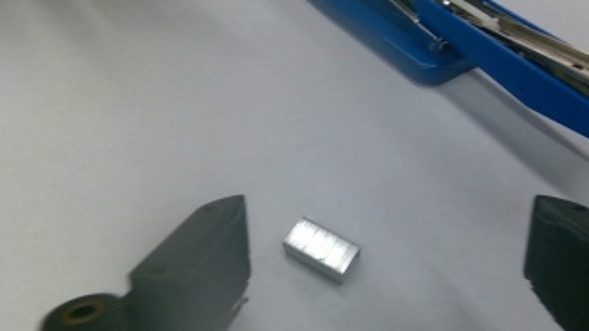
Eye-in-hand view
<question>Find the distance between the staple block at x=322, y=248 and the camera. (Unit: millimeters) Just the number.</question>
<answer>136</answer>
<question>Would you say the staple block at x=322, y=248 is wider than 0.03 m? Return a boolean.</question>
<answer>false</answer>
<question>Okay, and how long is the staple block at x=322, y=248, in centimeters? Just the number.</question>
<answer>2.5</answer>
